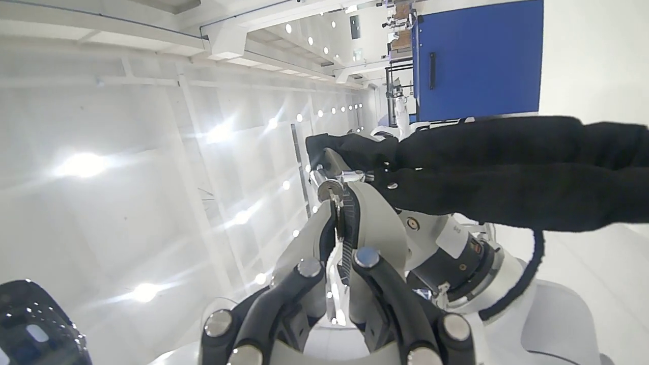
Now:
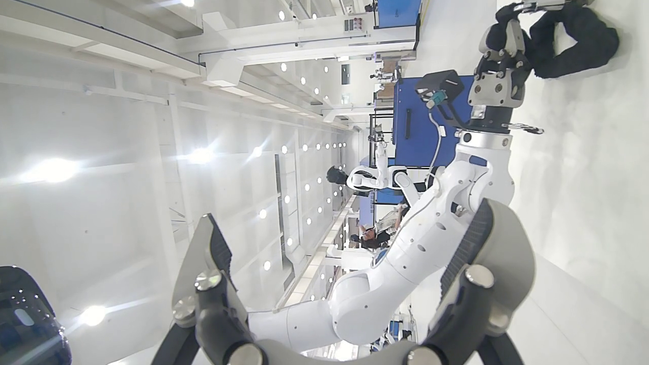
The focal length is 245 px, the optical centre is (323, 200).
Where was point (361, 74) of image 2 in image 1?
[372, 25]
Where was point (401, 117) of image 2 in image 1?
[424, 64]
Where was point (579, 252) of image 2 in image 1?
out of view
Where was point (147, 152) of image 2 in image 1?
[167, 137]
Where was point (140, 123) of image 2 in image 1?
[155, 109]
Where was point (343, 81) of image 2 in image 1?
[353, 35]
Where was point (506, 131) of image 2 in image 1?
moved
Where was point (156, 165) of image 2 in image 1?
[177, 149]
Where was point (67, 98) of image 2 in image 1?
[81, 93]
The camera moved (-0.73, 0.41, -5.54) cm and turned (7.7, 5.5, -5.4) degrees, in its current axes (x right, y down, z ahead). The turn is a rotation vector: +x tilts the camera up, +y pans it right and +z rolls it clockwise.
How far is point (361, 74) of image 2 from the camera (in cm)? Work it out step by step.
In image 1: (372, 25)
Lens distortion: small
Corrected for the turn = (372, 25) rotated by (-7.7, -5.5, 5.4) degrees = (358, 77)
Shift in x = 358 - 361 = -3 px, too small to triangulate
Depth ~ 620.1 cm
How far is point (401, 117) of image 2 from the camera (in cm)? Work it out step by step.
In image 1: (424, 64)
Lens distortion: small
Corrected for the turn = (424, 64) rotated by (-7.7, -5.5, 5.4) degrees = (402, 116)
Shift in x = 402 - 401 = 1 px, too small to triangulate
Depth ~ 120.3 cm
